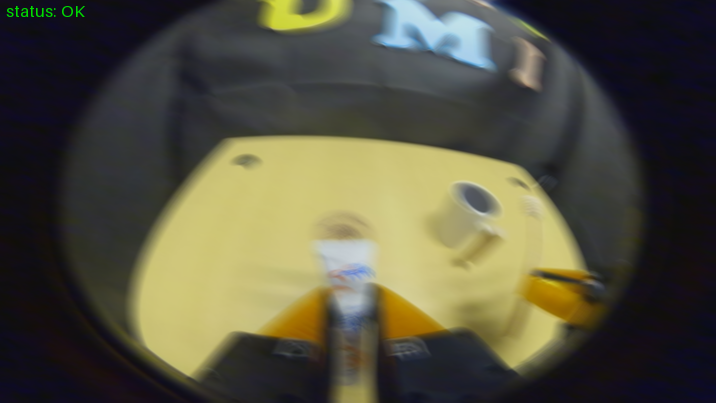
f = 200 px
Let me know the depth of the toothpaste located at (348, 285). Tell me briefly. Roughly 11cm from the viewpoint.
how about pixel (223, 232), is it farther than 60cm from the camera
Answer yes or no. No.
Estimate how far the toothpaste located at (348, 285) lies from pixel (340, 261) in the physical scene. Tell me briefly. Estimated: 2cm.
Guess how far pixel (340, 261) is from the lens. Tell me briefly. The camera is 11cm from pixel (340, 261).
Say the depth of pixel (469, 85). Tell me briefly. Looks like 51cm.
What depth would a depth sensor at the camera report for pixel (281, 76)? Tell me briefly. Roughly 52cm from the viewpoint.
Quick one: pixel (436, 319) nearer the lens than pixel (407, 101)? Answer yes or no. Yes.
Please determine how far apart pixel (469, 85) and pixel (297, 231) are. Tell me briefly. My estimate is 80cm.
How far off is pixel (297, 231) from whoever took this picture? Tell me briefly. 30cm from the camera.
